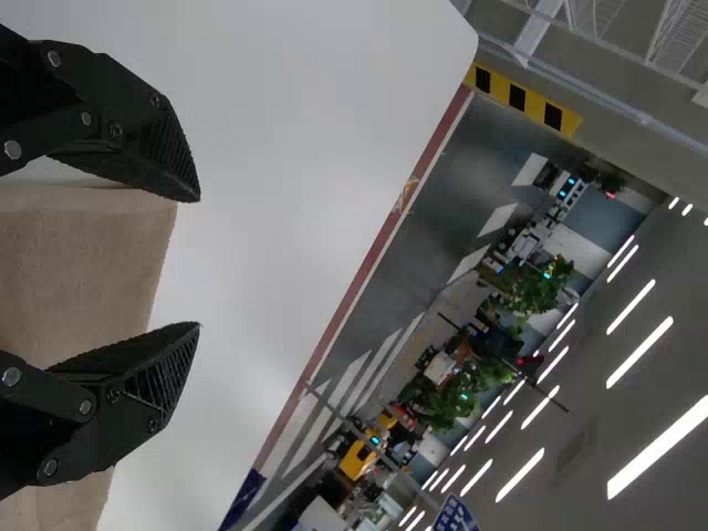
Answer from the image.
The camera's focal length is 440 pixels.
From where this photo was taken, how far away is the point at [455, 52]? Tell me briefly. Roughly 1.8 feet from the viewpoint.
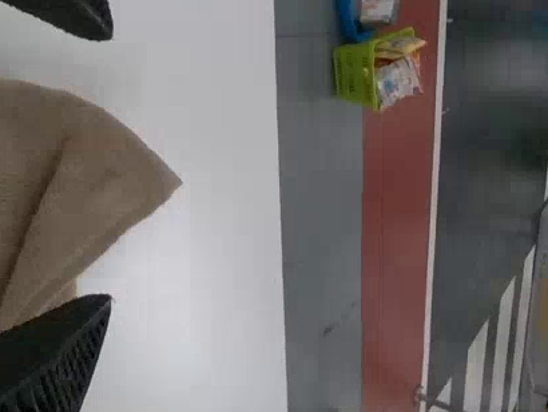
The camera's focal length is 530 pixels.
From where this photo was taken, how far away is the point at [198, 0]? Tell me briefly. Roughly 1.2 feet from the viewpoint.
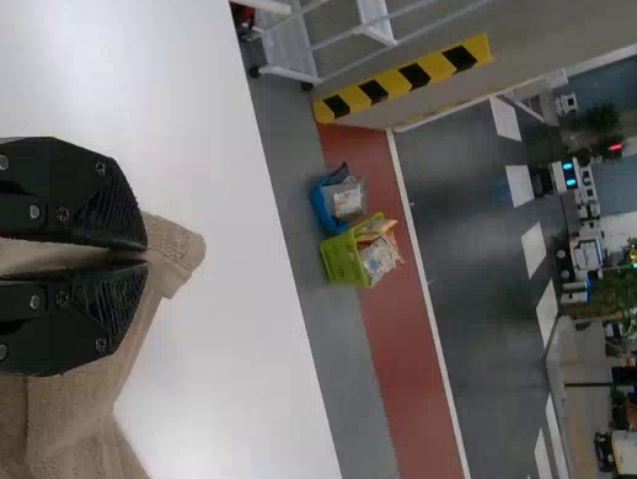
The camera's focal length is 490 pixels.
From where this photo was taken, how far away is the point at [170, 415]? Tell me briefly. Roughly 1.1 feet from the viewpoint.
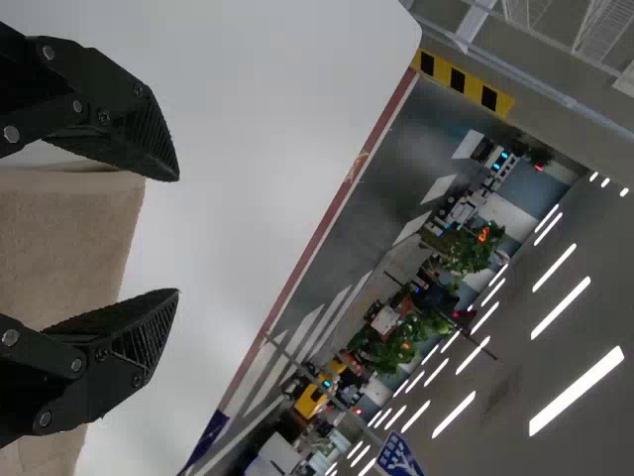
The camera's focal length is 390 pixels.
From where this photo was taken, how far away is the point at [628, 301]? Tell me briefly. Roughly 13.6 feet from the viewpoint.
